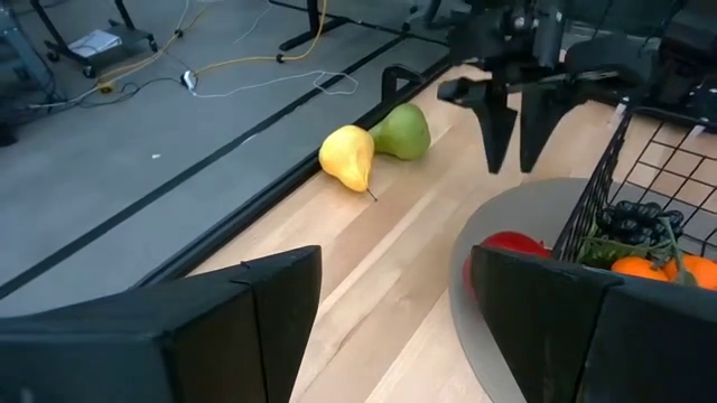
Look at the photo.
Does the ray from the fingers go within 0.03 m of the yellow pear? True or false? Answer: false
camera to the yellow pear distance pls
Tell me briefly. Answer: 0.505 m, roughly.
